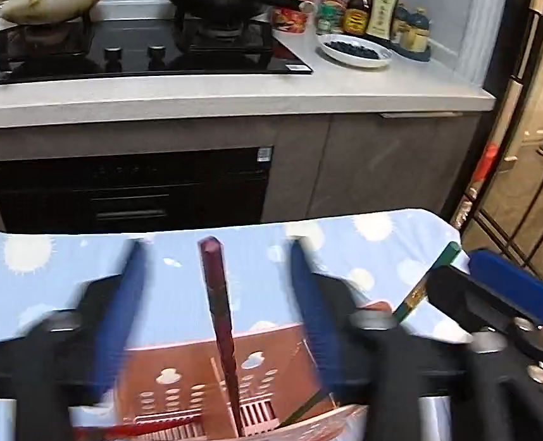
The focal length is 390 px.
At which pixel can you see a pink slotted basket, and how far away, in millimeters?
[247, 438], 193 millimeters

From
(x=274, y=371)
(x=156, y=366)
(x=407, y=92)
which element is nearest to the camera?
(x=156, y=366)

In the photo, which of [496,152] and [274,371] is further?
[496,152]

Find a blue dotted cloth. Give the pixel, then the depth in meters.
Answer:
[24,272], 0.374 meters

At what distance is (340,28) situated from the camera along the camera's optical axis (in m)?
1.091

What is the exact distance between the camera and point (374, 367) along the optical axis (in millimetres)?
81

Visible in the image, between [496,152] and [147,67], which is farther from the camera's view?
[496,152]

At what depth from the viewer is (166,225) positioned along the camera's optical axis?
2.788 feet

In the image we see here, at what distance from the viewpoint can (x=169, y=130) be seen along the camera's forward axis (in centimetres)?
68.6

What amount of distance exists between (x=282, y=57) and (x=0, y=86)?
622 millimetres

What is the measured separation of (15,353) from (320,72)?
0.854 meters

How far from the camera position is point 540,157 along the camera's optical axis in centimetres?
89.6

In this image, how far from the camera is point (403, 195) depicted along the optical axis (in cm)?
106.4

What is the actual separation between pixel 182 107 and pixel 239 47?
29.0cm

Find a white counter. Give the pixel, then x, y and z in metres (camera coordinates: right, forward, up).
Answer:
(150, 100), at (-0.206, 0.623, 0.203)

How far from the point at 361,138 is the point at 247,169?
0.270m

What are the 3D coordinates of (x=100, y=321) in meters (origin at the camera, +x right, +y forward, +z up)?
(-0.039, 0.084, -0.025)

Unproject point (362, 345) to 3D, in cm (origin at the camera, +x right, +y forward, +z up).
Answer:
(2.2, 8.7, -3.0)

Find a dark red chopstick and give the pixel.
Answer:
(219,322)

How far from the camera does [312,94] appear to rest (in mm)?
727

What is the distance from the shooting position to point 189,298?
409mm
